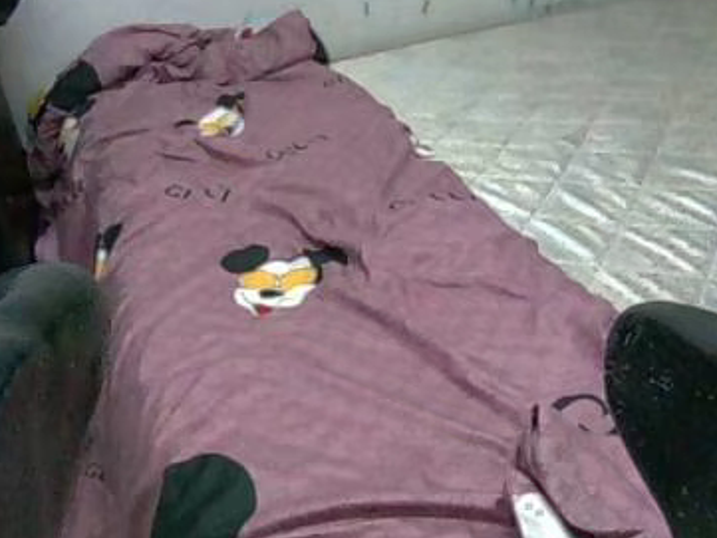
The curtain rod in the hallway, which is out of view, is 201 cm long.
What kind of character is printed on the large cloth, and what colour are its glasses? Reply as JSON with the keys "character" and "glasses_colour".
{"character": "cartoon mouse", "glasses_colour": "orange"}
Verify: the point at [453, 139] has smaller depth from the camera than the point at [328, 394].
no
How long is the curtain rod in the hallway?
201 cm
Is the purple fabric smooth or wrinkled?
wrinkled
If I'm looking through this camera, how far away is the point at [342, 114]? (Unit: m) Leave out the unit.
1.090
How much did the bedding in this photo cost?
The photo doesn't show what the bedding cost, so I can't tell.
